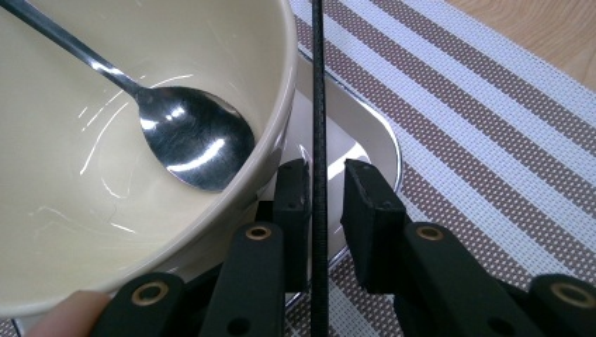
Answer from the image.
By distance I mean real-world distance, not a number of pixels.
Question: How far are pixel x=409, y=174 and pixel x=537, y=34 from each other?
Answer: 9.7 centimetres

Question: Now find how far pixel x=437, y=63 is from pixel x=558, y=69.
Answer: 5.3 centimetres

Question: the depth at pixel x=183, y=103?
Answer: 11.6 centimetres

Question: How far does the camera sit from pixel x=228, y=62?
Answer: 12.6 centimetres

